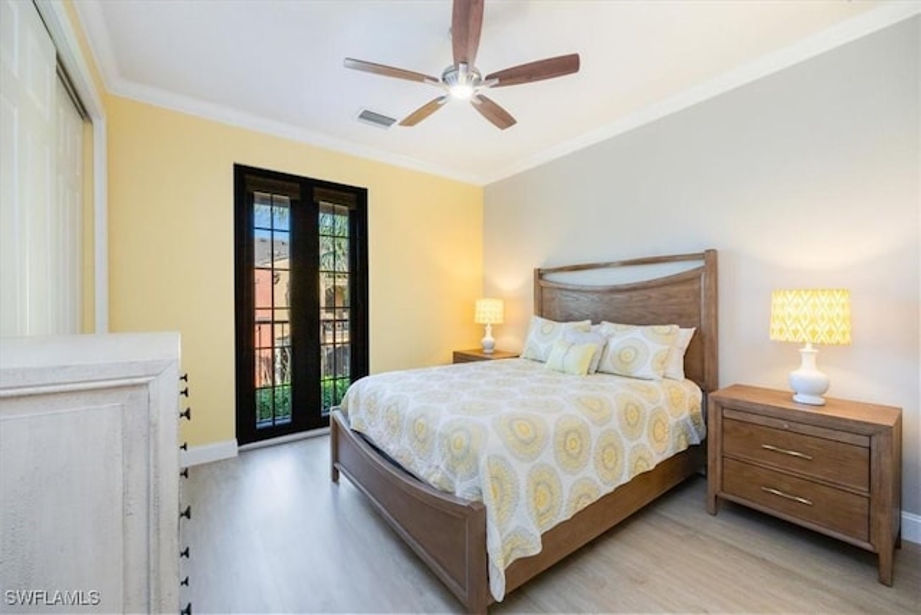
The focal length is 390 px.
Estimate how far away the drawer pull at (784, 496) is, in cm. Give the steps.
Edges: (761, 488), (812, 504)
Physical size ≈ 27.7 cm
Size in pixels = √((812 − 761)² + (504 − 488)²) = 53 px
Depth = focal length × physical size / size in pixels = 390 × 27.7 / 53 = 203.8 cm
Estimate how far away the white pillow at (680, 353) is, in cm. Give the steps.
Edges: (685, 327), (673, 379)
Physical size ≈ 37.5 cm
Size in pixels = √((685 − 673)² + (379 − 327)²) = 53 px
Depth = focal length × physical size / size in pixels = 390 × 37.5 / 53 = 275.9 cm
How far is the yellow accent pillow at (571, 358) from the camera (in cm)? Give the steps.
Edges: (547, 358), (593, 358)
Physical size ≈ 33.7 cm
Size in pixels = 593 − 547 = 46 px
Depth = focal length × physical size / size in pixels = 390 × 33.7 / 46 = 285.7 cm
